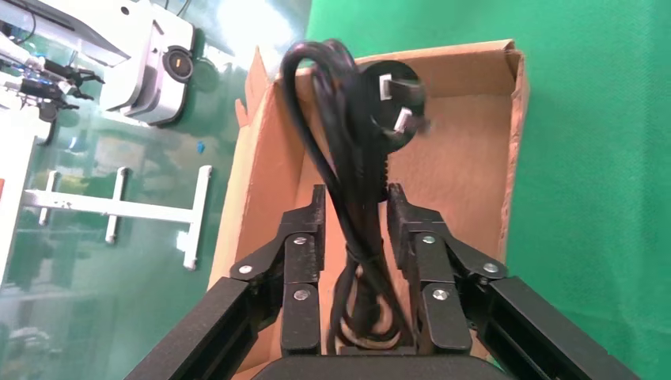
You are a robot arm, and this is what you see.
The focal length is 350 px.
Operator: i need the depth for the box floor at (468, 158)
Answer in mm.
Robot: 220 mm
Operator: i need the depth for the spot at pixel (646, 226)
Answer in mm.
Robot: 166 mm
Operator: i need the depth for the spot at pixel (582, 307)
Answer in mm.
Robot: 176 mm
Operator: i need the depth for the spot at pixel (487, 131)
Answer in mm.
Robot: 215 mm
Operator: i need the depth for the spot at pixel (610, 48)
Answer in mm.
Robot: 184 mm
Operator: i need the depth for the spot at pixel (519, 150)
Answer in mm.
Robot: 203 mm
